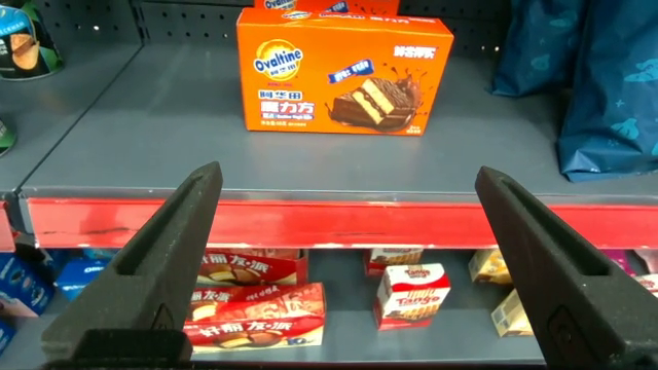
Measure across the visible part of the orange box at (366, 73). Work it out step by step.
Real span ≈ 17.4 cm
Opposite edges: (241, 68), (441, 76)
Apparent span = √((441 - 241)² + (76 - 68)²) = 200 px
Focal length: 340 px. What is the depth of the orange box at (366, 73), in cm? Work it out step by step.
Distance = focal length × real span / apparent span = 340 × 17.4 / 200 = 29.6 cm
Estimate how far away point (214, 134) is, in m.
0.33
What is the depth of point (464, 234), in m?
0.29
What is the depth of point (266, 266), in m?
0.59
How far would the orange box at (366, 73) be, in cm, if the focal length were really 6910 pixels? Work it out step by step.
Distance = focal length × real span / apparent span = 6910 × 17.4 / 200 = 601.2 cm
